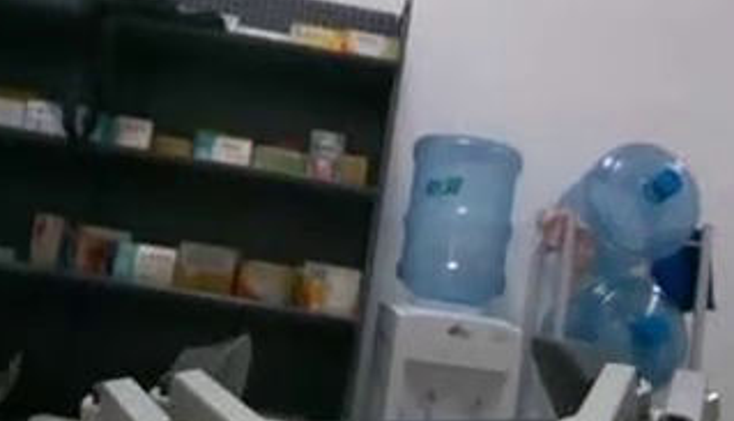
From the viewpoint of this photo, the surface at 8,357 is 1.92 m away.
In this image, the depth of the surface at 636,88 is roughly 2.14 m.
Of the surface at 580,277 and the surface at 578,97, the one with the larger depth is the surface at 578,97.
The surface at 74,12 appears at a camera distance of 1.73 m.
